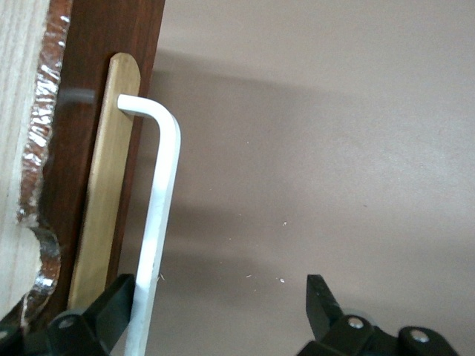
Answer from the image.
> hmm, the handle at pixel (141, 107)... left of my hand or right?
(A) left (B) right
(A)
